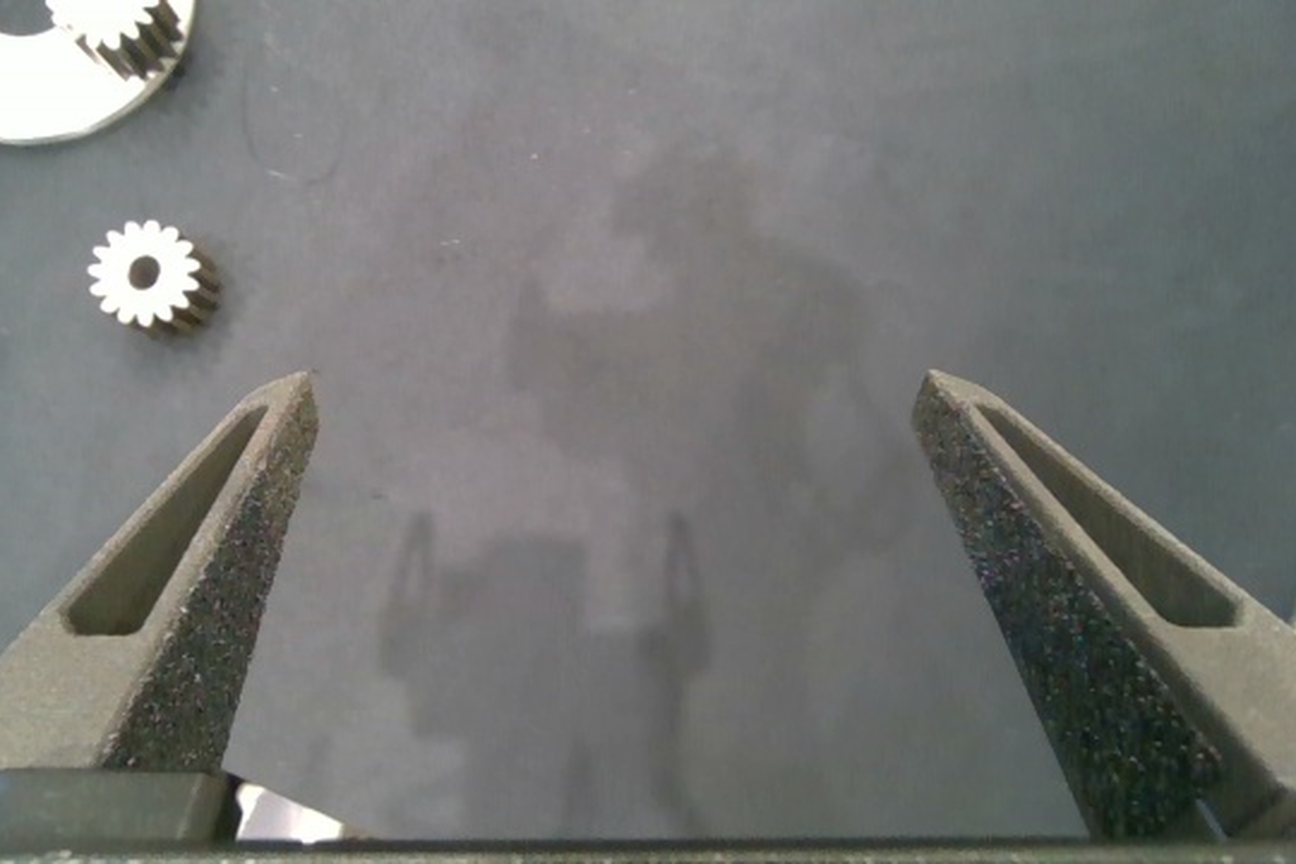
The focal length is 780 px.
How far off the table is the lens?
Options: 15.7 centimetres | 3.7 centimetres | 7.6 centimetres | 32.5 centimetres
32.5 centimetres
